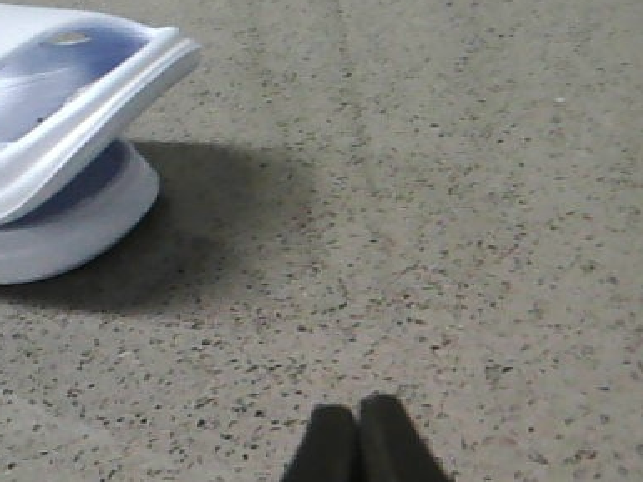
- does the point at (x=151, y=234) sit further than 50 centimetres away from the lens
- no
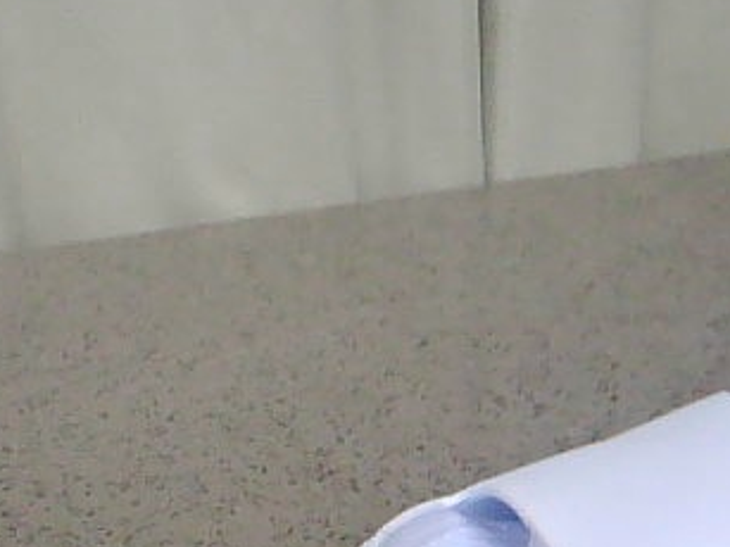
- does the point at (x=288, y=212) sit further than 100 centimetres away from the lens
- no
